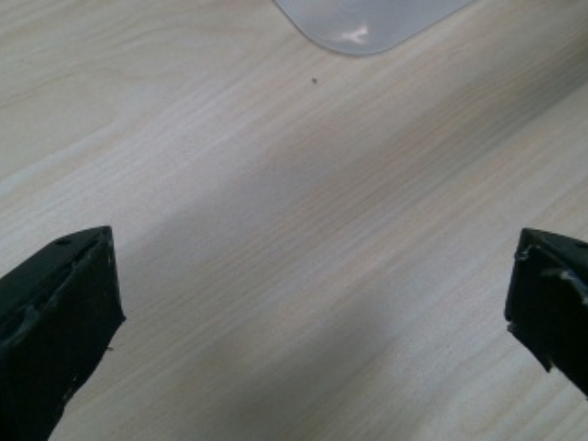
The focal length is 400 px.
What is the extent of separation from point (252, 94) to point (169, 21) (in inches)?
2.00

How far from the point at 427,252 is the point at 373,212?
0.079 ft

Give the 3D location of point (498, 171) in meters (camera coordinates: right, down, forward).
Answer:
(0.081, -0.019, 0.162)

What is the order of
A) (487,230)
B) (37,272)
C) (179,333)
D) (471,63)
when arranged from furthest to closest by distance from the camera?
(471,63), (487,230), (179,333), (37,272)

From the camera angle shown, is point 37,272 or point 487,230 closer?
point 37,272

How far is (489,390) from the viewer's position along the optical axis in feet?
0.442

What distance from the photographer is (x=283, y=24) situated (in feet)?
0.572

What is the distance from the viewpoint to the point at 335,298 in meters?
0.139

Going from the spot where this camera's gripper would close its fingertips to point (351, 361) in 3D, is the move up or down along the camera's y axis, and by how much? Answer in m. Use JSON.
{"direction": "down", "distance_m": 0.039}

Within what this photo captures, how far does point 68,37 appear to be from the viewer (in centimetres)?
16.1

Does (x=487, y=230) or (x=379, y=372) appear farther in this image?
(x=487, y=230)

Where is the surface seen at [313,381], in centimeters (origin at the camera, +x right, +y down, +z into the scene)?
(0.6, 5.2, 13.0)

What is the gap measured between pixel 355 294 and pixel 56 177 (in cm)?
11.6

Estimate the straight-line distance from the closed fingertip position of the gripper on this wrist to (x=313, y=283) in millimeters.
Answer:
30

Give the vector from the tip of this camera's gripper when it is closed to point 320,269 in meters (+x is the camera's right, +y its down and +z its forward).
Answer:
(0.005, 0.010, 0.028)

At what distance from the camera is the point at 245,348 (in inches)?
5.14

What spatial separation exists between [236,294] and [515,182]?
0.117 m

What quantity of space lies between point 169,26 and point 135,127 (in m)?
0.051

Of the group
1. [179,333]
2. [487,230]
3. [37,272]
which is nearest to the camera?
[37,272]

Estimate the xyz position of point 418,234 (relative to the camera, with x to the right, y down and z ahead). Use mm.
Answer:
(46, 5, 150)

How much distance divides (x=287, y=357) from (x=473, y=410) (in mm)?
63

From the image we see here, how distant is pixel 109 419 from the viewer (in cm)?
11.9

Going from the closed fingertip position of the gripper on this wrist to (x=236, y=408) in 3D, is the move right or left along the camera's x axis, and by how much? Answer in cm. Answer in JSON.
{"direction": "left", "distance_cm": 2.3}

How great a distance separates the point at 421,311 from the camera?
0.141 metres

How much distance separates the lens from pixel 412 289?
5.63 inches

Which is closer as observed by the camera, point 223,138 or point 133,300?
point 133,300

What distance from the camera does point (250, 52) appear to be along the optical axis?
6.61 inches
